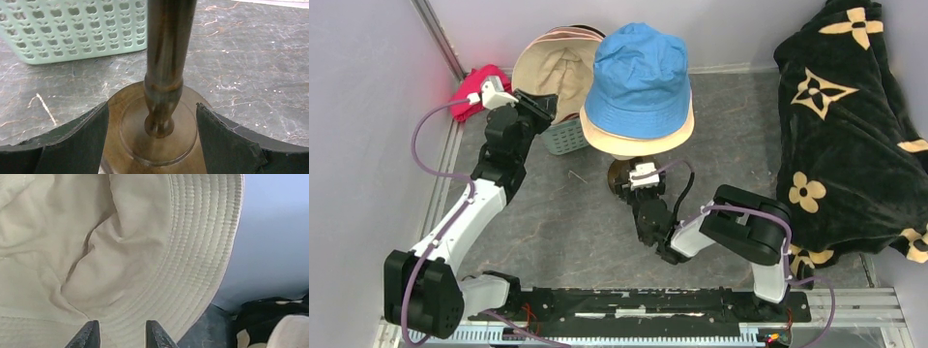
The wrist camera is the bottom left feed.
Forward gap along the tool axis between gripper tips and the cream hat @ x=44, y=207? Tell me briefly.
184 millimetres.
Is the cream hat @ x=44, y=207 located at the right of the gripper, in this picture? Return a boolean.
false
